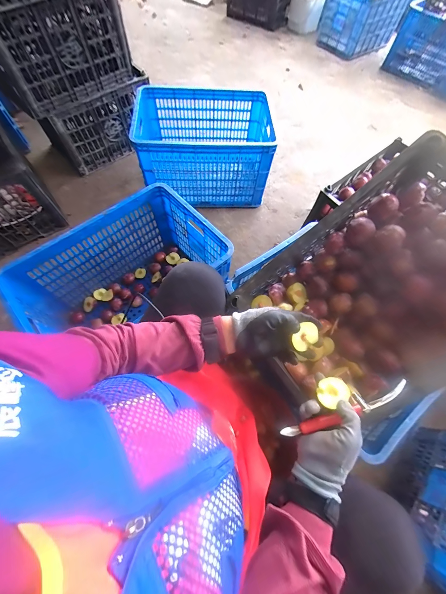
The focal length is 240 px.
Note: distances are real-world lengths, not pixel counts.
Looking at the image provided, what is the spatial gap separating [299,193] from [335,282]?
70.5 centimetres

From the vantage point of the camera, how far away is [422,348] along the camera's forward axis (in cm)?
49.6

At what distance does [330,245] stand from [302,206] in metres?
0.661

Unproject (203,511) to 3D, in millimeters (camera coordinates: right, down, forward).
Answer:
(-18, 197, 223)

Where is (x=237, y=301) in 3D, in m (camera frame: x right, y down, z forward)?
(0.033, 0.010, 0.530)

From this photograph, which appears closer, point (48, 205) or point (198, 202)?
point (48, 205)

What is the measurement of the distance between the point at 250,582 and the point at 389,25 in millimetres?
2365

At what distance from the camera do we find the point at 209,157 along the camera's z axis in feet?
3.297

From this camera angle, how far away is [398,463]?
2.610 feet

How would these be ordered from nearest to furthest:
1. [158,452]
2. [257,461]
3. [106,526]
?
1. [106,526]
2. [158,452]
3. [257,461]

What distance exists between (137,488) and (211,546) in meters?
0.093

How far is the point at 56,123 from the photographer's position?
0.844 metres

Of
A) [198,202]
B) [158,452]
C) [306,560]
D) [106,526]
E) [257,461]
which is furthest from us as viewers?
[198,202]

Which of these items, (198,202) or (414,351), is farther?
(198,202)

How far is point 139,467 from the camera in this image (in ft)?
0.679

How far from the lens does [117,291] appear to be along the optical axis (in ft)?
2.998

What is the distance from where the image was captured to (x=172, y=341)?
0.367 m

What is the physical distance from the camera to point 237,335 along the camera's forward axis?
15.28 inches

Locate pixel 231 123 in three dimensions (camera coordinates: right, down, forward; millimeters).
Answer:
(38, -810, 1138)

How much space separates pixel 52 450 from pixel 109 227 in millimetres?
698

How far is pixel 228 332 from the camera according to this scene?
1.266 ft

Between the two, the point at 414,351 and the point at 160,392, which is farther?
the point at 414,351

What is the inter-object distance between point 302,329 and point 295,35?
69.20 inches
